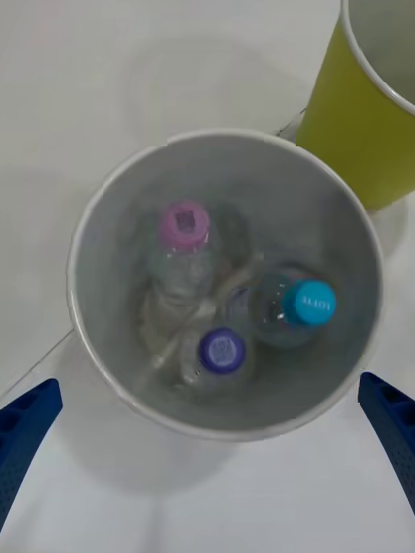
Query: Checking: how far is the purple-capped bottle near (216,357) from my camera right now?
Result: Approx. 0.263 m
Query: How much distance lies between the purple-capped bottle near (216,357) and the cyan-capped bottle near (299,308), point to point?
Result: Approx. 0.064 m
Query: I'm trying to figure out how much farther back the spot at pixel (115,255) is than the cyan-capped bottle near (299,308). Any idea?
Result: Approx. 0.095 m
